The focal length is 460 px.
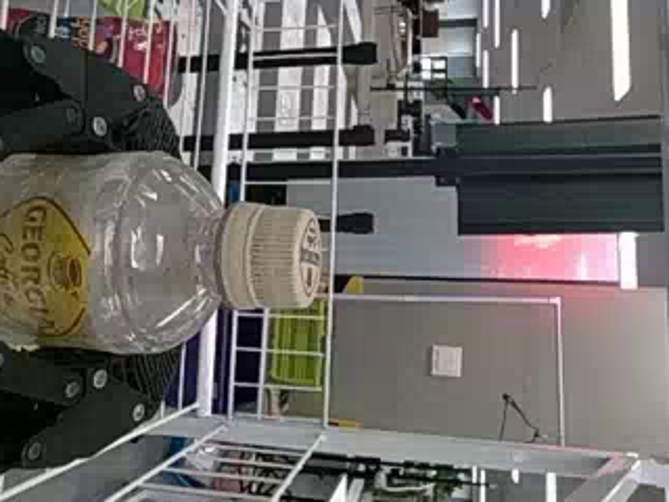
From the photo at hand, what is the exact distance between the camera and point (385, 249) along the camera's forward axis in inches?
80.15

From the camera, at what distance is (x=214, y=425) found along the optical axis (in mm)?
347

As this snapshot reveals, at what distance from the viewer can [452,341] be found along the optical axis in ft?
6.155

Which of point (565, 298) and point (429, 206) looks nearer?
point (565, 298)

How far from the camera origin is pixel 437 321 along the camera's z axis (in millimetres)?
1901

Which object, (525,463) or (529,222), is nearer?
(525,463)

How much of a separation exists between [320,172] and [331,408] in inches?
43.35

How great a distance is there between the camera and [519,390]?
1.792 metres

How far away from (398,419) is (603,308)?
0.942m

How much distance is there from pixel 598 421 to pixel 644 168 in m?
1.044

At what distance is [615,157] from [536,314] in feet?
2.596

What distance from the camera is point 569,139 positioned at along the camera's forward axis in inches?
49.65

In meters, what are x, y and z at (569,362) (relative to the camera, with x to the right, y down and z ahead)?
(0.937, 0.445, 1.777)

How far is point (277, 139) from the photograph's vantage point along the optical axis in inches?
64.61

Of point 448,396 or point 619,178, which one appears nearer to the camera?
point 619,178

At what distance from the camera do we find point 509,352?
182.0cm

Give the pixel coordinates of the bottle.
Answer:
[141,256]

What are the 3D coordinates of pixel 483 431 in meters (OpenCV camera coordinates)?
(0.600, 0.726, 1.801)
